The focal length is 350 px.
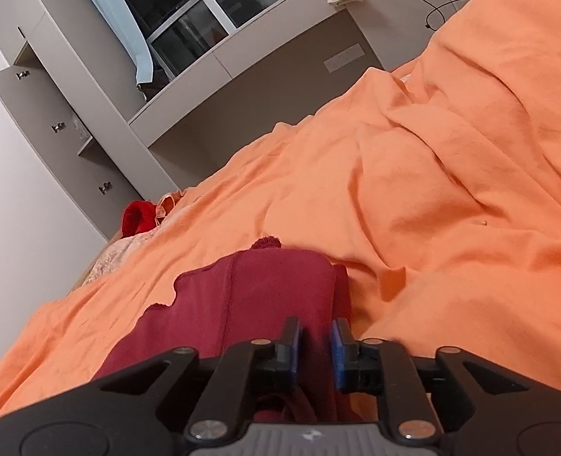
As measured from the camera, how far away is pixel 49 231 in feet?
5.866

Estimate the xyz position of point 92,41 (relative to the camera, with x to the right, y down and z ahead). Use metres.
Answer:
(-1.248, -1.203, 1.830)

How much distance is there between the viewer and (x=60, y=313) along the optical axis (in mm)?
783

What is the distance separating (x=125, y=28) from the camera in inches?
75.65

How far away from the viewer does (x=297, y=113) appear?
7.333 ft

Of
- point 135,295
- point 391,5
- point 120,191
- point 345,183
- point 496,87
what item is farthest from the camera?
point 120,191

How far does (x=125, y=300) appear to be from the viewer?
583 millimetres

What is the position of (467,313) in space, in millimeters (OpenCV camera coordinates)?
(85, 39, 143)

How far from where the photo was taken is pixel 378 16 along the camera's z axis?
137.8cm

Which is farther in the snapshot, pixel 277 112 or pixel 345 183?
pixel 277 112

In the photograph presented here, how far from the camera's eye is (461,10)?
1.321 feet

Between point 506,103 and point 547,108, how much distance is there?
0.122ft

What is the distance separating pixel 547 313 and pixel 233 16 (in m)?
2.614

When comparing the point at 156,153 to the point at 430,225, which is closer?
the point at 430,225

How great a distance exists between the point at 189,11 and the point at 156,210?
1.632 m

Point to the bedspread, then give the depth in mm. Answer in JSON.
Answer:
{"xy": [501, 196], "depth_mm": 216}

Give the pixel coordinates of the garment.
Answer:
(262, 287)

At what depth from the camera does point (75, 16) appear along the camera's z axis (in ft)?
5.693

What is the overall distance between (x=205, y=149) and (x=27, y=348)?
1957mm
